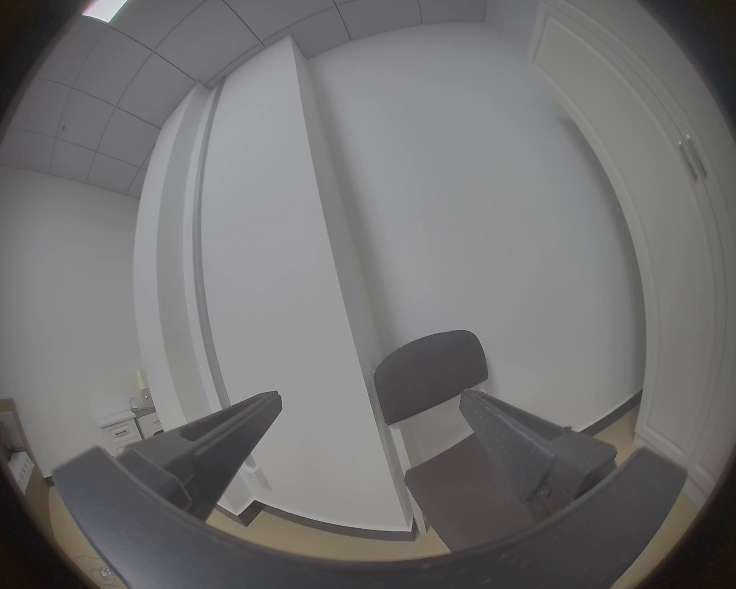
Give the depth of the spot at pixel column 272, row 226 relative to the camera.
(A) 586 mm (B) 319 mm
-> A
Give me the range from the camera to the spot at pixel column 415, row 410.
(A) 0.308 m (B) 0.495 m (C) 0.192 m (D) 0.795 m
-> B
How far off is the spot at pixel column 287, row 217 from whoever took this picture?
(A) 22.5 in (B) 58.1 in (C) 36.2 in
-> A
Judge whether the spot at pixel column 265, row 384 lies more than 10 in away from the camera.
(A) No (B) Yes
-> B
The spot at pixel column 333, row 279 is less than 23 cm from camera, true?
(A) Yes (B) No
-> B
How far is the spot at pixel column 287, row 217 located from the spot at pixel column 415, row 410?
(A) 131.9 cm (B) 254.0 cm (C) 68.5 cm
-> C
